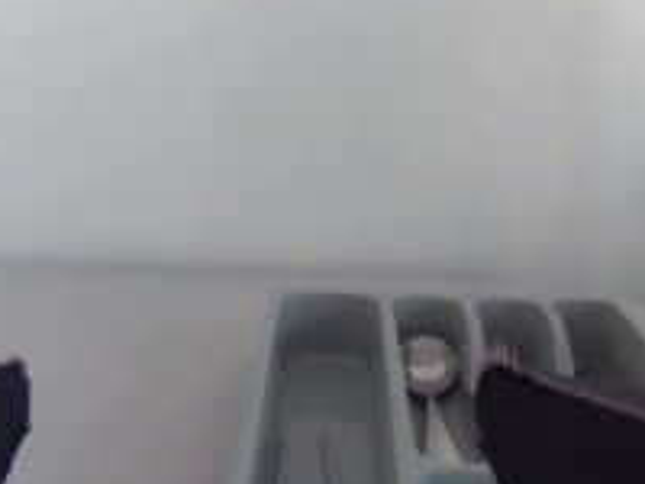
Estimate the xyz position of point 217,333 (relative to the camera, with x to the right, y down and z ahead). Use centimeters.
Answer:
(-9.0, 8.0, 62.9)

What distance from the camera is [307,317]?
574 mm

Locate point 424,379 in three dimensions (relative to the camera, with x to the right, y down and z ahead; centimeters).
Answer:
(7.4, 10.0, 52.4)

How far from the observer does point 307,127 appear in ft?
2.594

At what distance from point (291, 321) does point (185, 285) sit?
21.2 cm

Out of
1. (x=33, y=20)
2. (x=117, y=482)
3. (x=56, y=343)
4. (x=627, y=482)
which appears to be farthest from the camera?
(x=33, y=20)

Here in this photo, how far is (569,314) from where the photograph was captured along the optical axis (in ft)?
1.855

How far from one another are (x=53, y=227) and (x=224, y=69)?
264mm

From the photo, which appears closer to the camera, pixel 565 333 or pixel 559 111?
pixel 565 333

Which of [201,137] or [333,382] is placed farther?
[201,137]

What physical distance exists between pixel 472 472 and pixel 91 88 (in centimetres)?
58.8

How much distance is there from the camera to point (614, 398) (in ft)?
0.245

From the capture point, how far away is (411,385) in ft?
1.705

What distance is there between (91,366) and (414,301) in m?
0.257

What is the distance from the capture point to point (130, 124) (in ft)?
2.527

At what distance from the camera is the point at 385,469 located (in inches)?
15.19

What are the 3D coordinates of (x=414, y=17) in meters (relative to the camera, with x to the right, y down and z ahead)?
(0.102, -0.242, 0.768)

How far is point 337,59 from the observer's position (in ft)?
2.537

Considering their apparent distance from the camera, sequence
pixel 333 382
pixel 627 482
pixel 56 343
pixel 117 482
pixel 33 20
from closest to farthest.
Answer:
pixel 627 482
pixel 117 482
pixel 333 382
pixel 56 343
pixel 33 20

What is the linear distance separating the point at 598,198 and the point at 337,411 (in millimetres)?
501

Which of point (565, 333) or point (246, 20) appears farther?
point (246, 20)

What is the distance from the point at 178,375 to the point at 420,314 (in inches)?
7.55

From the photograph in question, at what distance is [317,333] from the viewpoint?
57.9cm
